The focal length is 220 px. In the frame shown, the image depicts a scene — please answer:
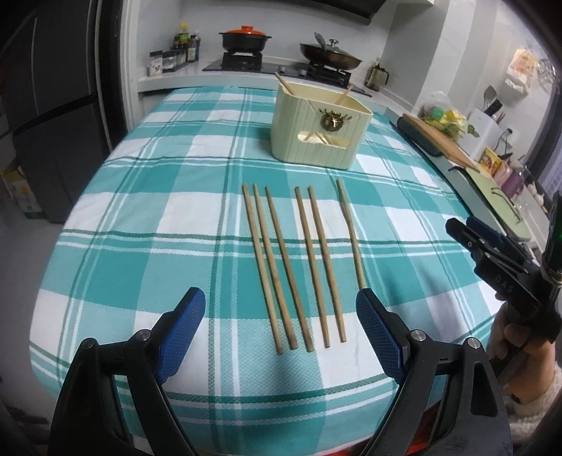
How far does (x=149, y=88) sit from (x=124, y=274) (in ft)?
2.52

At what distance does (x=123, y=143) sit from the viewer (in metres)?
0.34

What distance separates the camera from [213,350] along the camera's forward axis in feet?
0.54

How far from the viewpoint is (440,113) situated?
677mm

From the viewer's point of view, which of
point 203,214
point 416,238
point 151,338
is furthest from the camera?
point 416,238

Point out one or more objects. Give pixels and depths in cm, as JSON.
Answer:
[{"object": "tabletop", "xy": [115, 224], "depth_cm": 22.6}, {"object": "cream utensil holder", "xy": [318, 131], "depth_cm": 32.5}]

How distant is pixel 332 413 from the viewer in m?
0.14

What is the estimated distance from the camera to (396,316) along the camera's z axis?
0.08 metres

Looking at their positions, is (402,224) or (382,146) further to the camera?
(382,146)

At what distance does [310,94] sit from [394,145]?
349 mm

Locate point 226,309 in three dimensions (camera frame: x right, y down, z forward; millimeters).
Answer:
(-51, 73, 193)

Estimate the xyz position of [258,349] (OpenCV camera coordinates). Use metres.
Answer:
(-0.019, 0.105, 0.173)

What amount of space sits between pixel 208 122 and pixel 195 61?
0.86 meters

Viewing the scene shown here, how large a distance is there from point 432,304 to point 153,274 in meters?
0.35

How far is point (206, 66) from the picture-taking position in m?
0.69

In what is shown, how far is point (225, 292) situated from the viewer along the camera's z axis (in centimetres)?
20.5

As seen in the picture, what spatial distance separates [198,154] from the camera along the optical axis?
34.7 cm

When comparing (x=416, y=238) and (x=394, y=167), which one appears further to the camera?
(x=394, y=167)
